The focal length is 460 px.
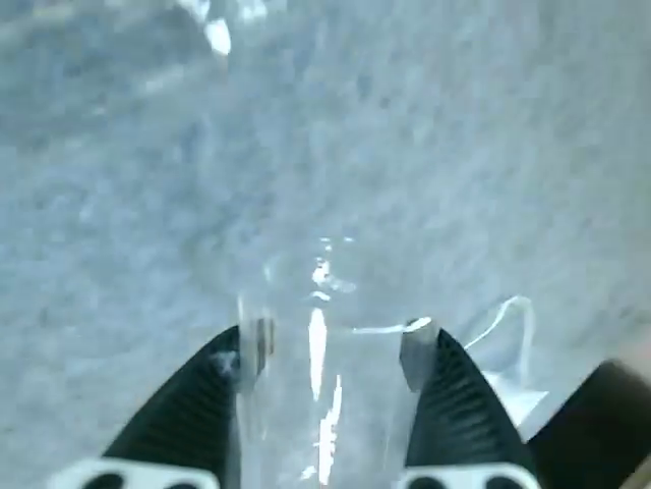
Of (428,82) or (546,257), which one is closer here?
(428,82)

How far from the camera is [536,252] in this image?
0.301 meters

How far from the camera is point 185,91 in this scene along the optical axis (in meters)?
0.151

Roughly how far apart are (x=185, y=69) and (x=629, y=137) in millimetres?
289

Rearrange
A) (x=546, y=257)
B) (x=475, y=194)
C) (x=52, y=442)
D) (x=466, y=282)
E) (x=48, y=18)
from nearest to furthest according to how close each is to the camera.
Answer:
(x=48, y=18)
(x=52, y=442)
(x=475, y=194)
(x=466, y=282)
(x=546, y=257)

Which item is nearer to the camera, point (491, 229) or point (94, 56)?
point (94, 56)

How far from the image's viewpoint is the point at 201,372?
99 millimetres

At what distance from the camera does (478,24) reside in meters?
0.201

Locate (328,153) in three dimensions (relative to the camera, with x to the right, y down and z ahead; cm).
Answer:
(-0.4, -3.8, 18.9)

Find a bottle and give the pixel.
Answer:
[320, 306]

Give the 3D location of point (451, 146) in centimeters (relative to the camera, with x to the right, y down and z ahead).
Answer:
(5.5, -4.8, 22.3)

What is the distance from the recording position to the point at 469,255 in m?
0.266

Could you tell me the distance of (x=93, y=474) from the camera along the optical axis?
0.071 meters

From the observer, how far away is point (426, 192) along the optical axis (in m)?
0.227

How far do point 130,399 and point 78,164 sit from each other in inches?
3.86

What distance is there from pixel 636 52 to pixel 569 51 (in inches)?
2.65

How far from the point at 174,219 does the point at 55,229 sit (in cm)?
3.7

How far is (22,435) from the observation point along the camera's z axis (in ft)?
0.541
